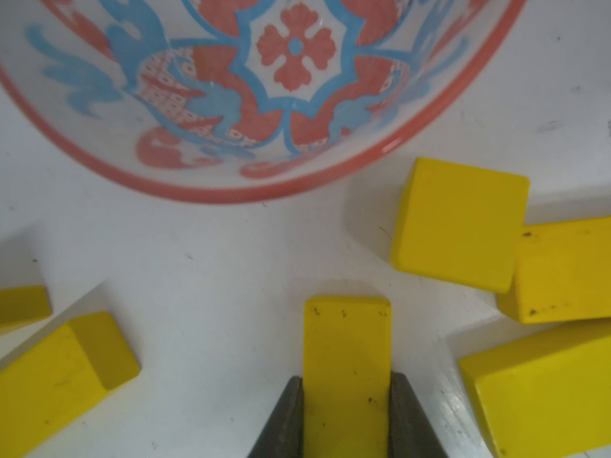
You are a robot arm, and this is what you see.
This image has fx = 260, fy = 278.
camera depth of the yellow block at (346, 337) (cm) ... 8.2
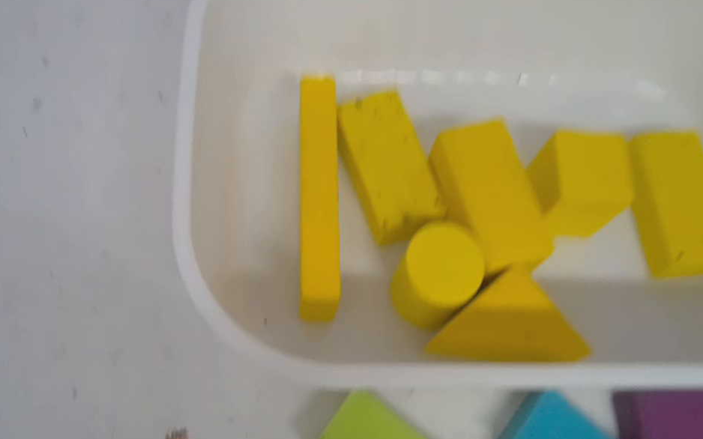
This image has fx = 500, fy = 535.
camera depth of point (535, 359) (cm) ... 20.2
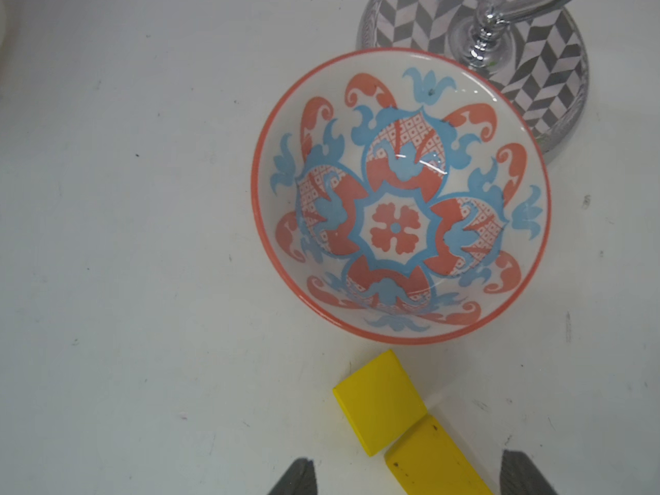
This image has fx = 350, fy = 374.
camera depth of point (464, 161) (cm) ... 17.4
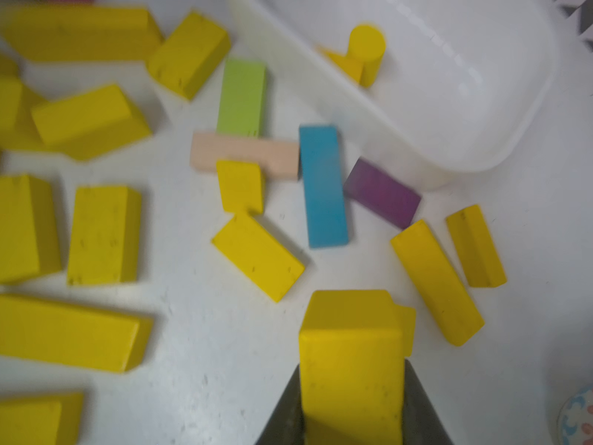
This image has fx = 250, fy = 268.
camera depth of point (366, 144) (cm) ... 19.1
